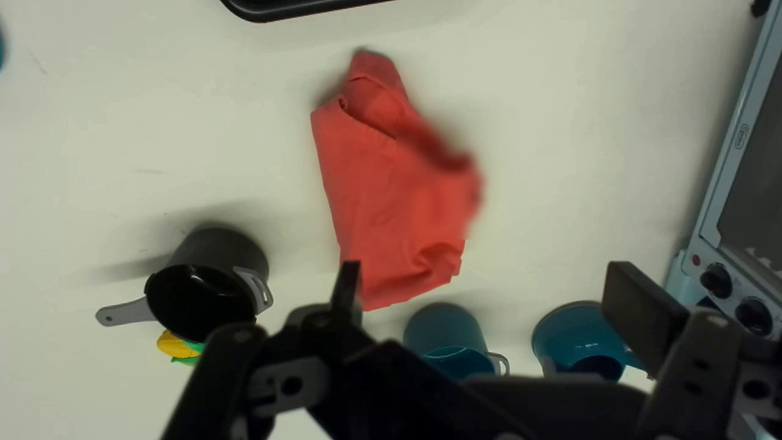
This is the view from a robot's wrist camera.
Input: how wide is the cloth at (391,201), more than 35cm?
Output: No
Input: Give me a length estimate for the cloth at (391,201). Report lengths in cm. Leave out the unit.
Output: 24.4
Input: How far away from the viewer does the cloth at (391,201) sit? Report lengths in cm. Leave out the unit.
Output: 42.8
